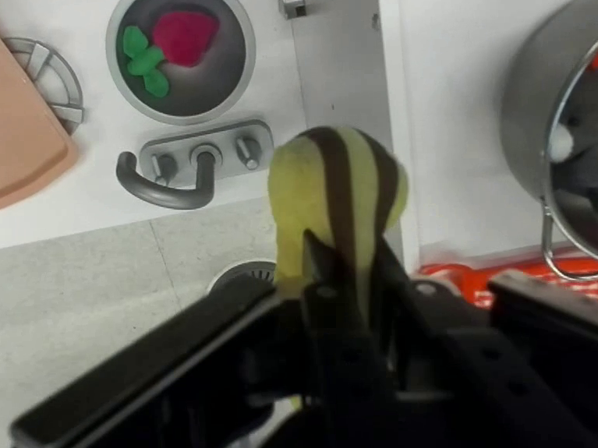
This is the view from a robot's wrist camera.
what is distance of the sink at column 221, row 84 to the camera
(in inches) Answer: 25.6 in
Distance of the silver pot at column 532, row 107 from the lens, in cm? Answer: 24.2 cm
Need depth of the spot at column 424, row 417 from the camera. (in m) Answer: 0.094 m
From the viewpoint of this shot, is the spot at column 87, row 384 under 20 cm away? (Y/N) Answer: Y
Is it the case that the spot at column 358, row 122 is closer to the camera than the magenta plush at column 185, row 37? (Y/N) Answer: Y
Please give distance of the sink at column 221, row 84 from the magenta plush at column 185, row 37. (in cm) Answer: 6.5 cm
